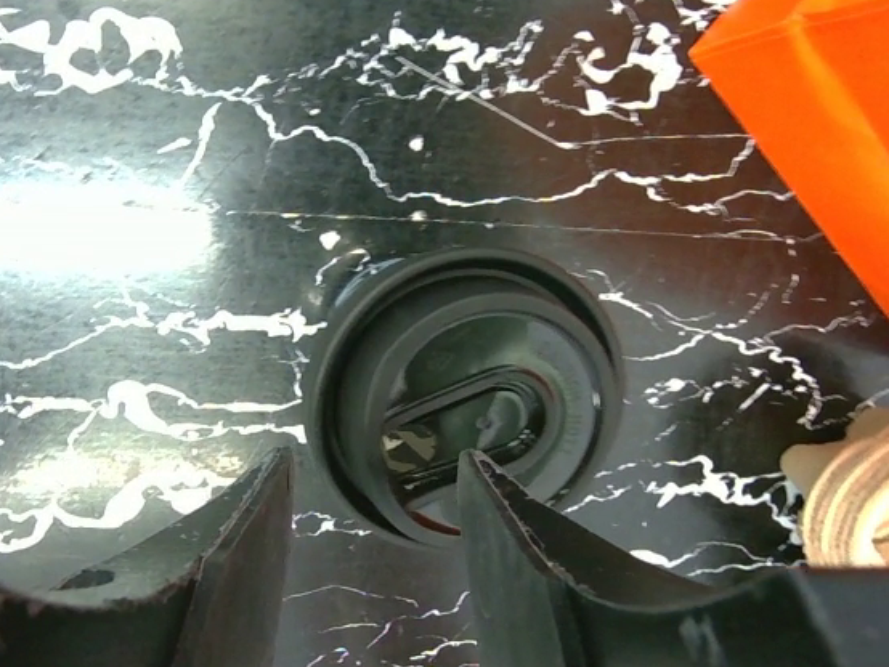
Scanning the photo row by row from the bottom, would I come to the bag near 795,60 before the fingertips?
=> No.
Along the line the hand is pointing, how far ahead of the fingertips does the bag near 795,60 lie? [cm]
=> It's 13.5 cm.
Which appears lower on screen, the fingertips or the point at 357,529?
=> In the picture, the point at 357,529 appears lower than the fingertips.
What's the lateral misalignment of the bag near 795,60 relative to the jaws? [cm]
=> 14.1 cm to the right or so.
